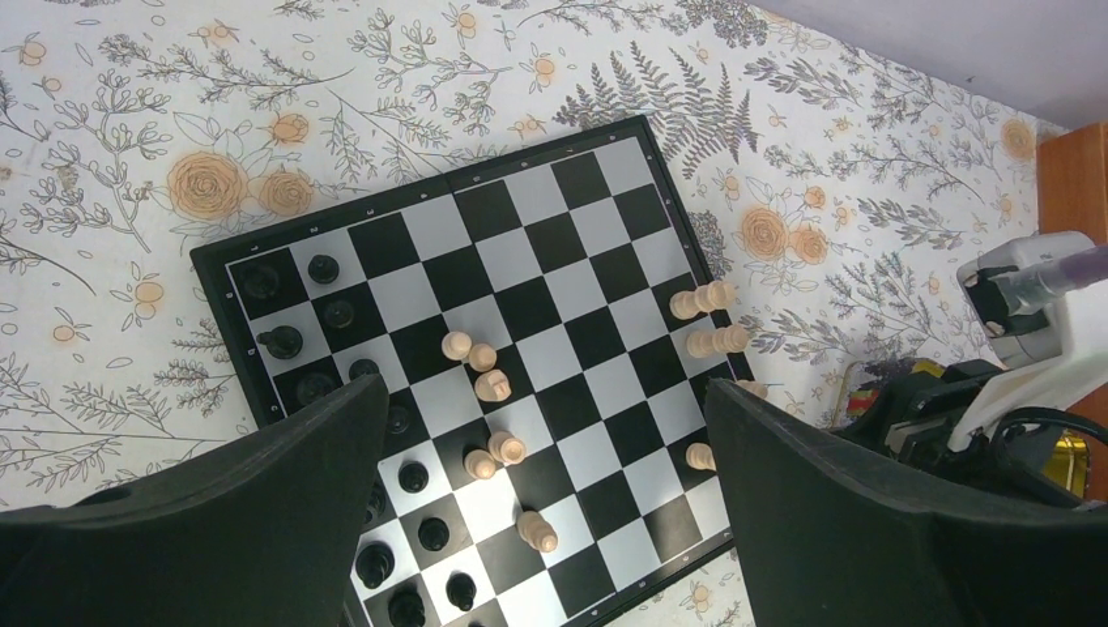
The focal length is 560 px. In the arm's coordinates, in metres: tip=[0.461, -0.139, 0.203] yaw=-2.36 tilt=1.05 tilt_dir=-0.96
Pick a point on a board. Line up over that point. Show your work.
Board: pixel (528, 251)
Spot straight below the gripper: (461, 399)
Gap right in the image ≈ 0.037 m
Gap up in the image ≈ 0.089 m
Image right, in the arm's axes = (cos(yaw), sin(yaw)) = (cos(-2.36), sin(-2.36)) = (-0.710, -0.704)
Image up, in the arm's axes = (-sin(yaw), cos(yaw)) = (0.704, -0.710)
Move = gap right · image right + gap up · image up = 0.037 · (-0.710, -0.704) + 0.089 · (0.704, -0.710) = (0.036, -0.089) m
New position = tip + move = (0.461, -0.139) + (0.036, -0.089) = (0.497, -0.228) m
Length of the move = √(0.036² + (-0.089)²) = 0.096 m
Lined up before moving (within 0.02 m)? 0.096 ≥ 0.02, so no
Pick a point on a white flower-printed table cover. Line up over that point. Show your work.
White flower-printed table cover: pixel (205, 116)
Spot straight below the gripper: (461, 399)
Gap right in the image ≈ -0.146 m
Gap up in the image ≈ 0.156 m
Image right, in the arm's axes = (cos(yaw), sin(yaw)) = (cos(-2.36), sin(-2.36)) = (-0.710, -0.704)
Image up, in the arm's axes = (-sin(yaw), cos(yaw)) = (0.704, -0.710)
Move = gap right · image right + gap up · image up = -0.146 · (-0.710, -0.704) + 0.156 · (0.704, -0.710) = (0.213, -0.008) m
New position = tip + move = (0.461, -0.139) + (0.213, -0.008) = (0.674, -0.147) m
Length of the move = √(0.213² + (-0.008)²) = 0.213 m
Lined up before moving (within 0.02 m)? 0.213 ≥ 0.02, so no
